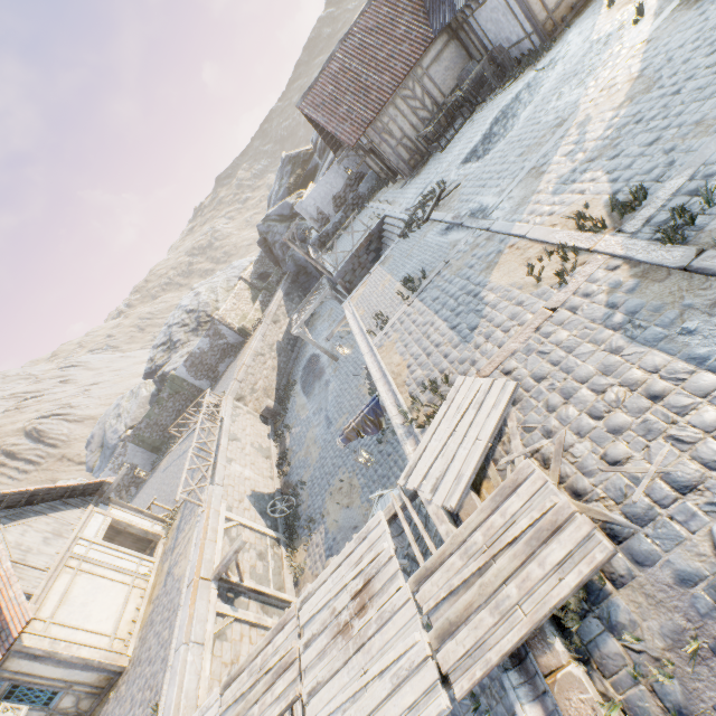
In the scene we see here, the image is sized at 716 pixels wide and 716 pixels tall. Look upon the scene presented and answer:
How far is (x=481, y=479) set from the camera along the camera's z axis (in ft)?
15.4

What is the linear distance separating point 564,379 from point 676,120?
4782mm

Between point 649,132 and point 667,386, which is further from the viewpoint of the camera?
point 649,132

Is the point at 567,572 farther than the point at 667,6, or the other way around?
the point at 667,6

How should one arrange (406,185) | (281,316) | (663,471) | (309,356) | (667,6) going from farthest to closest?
1. (281,316)
2. (309,356)
3. (406,185)
4. (667,6)
5. (663,471)

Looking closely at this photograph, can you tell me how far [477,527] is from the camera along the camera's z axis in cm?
406

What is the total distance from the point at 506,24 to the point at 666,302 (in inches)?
577

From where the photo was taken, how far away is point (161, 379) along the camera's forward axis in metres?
32.0

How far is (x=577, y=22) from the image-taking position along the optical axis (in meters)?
11.5

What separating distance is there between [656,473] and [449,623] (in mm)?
2484

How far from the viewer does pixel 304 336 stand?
19531 millimetres

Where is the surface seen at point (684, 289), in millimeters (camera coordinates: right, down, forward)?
(3679, -776, 4039)

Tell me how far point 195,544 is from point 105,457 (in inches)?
1053

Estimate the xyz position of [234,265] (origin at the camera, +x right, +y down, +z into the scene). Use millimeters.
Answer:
(-14924, -11142, 43219)

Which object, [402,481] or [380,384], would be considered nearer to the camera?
[402,481]

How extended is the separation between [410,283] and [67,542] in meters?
14.1

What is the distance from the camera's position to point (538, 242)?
660 centimetres

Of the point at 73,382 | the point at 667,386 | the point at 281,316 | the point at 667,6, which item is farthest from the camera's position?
the point at 73,382

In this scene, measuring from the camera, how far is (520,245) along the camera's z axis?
6984mm

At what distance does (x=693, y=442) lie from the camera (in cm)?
321

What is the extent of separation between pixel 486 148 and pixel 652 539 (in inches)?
471

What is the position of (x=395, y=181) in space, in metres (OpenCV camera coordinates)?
(2.01, -9.45, 19.20)

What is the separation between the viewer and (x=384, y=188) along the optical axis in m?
20.8
